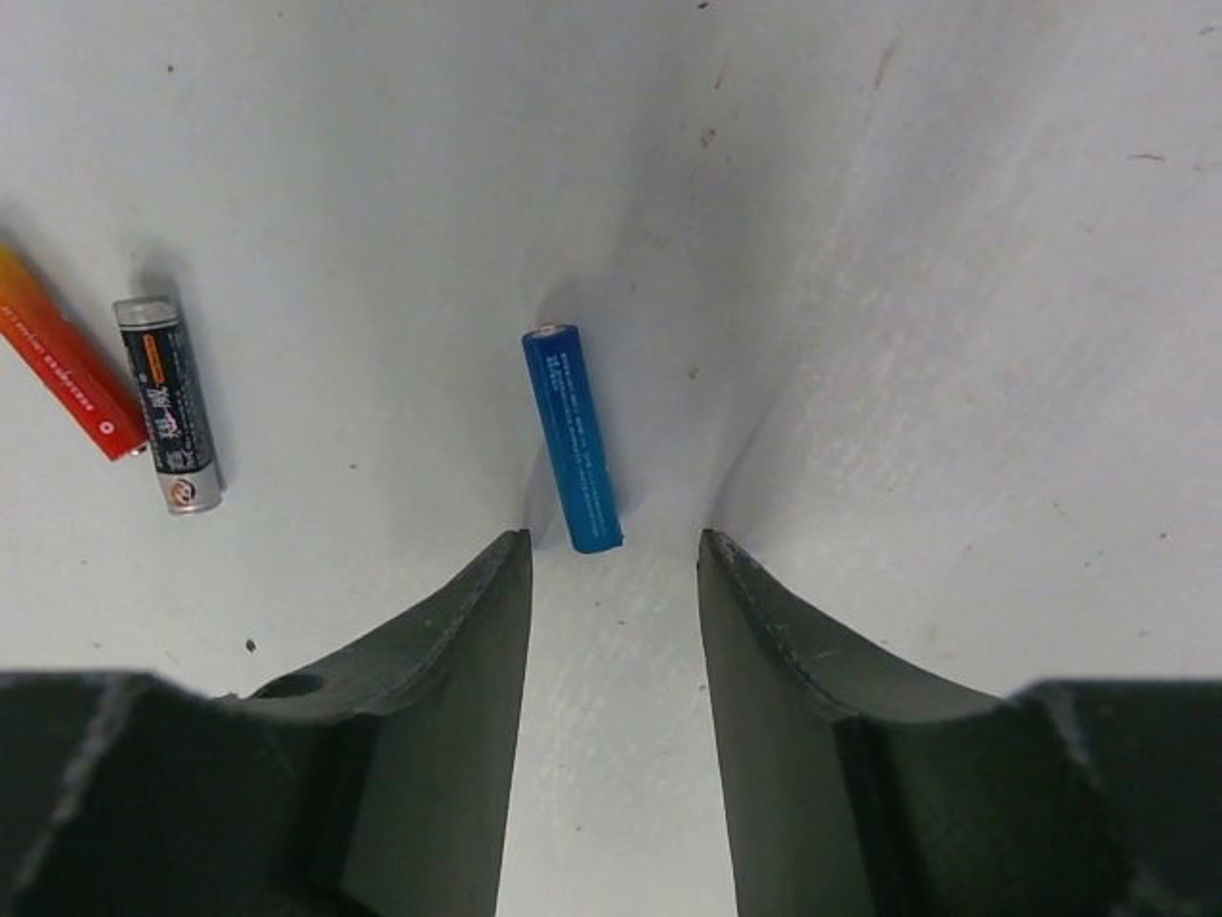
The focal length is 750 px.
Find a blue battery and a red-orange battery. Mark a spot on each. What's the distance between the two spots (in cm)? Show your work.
Blue battery: at (554, 344), depth ≈ 13.2 cm
Red-orange battery: at (52, 348), depth ≈ 13.8 cm
Gap across the image ≈ 9.4 cm
Depth gap = 13.8 - 13.2 = 0.6 cm
Straight-line distance = √(gap across the image² + depth gap²) = √(9.4² + 0.6²) = 9.4 cm
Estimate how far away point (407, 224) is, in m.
0.133
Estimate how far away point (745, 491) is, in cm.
15.0
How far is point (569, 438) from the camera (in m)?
0.138
